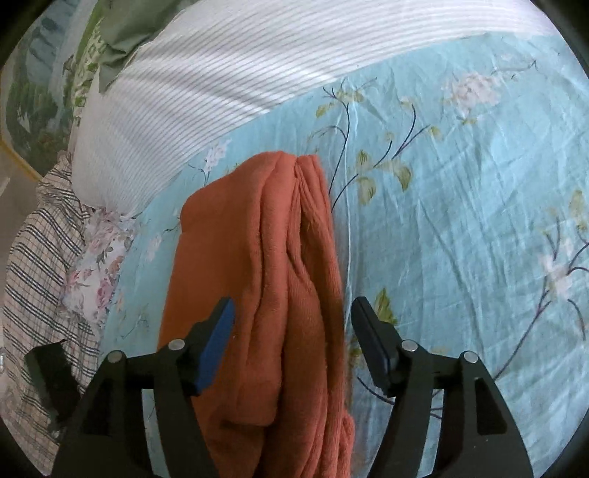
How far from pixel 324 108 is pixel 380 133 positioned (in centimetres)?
10.8

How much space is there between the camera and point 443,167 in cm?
12.1

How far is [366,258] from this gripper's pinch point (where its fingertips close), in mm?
56

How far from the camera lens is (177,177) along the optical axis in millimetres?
439

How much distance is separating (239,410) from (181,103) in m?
0.426

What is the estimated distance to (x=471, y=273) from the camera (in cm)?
9.1

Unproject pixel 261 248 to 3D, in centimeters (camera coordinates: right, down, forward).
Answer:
(-2.0, 0.4, 14.3)

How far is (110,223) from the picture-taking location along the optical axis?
60.6cm

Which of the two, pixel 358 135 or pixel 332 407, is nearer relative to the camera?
pixel 332 407

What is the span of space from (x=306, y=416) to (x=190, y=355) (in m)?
0.070

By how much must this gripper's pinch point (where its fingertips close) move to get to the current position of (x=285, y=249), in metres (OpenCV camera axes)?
(-0.005, -0.032, 0.012)

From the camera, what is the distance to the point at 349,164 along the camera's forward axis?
176 millimetres

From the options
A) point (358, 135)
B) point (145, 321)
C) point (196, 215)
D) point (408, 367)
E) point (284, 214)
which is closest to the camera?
point (408, 367)

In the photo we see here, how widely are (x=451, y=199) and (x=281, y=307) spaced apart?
123mm

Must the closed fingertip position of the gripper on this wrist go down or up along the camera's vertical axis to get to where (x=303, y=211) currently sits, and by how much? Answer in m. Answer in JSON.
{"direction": "up", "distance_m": 0.058}

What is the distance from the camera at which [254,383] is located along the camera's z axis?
0.104m

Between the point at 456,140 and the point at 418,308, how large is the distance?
4.74 inches

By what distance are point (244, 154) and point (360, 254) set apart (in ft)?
0.826

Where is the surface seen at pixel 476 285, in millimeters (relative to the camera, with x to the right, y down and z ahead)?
(96, 23, 87)

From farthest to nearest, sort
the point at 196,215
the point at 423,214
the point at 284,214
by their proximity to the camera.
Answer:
the point at 196,215 > the point at 284,214 > the point at 423,214

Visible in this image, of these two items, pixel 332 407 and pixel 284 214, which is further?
pixel 284 214

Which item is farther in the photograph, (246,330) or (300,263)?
(300,263)

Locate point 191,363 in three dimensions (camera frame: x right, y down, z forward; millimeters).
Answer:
(-36, 43, 67)

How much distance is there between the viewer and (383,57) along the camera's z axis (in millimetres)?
215

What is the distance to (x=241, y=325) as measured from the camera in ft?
0.393

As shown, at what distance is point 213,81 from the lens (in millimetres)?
277

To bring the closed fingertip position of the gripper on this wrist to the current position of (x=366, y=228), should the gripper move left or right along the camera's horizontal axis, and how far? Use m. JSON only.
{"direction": "right", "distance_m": 0.050}
